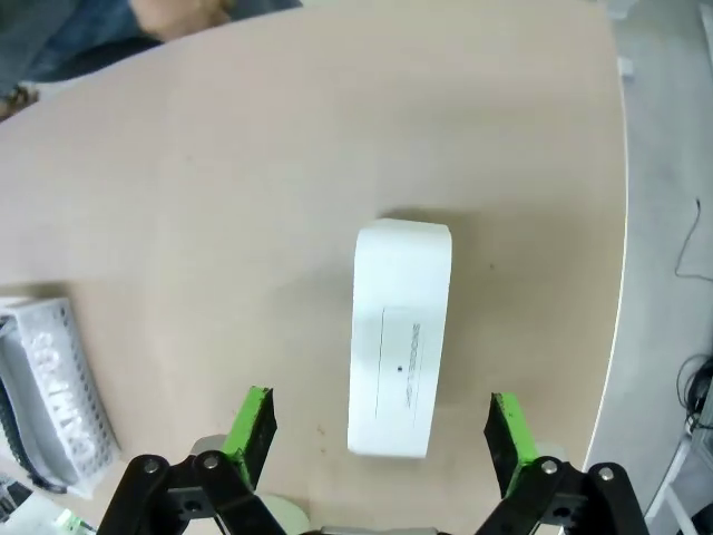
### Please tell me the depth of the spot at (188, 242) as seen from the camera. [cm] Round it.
Roughly 30 centimeters.

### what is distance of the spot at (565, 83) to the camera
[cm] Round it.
Roughly 20 centimeters.

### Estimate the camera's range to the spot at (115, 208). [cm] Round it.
Roughly 32 centimeters.

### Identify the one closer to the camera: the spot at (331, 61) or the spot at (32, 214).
The spot at (331, 61).

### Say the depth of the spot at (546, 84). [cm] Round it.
Roughly 20 centimeters.

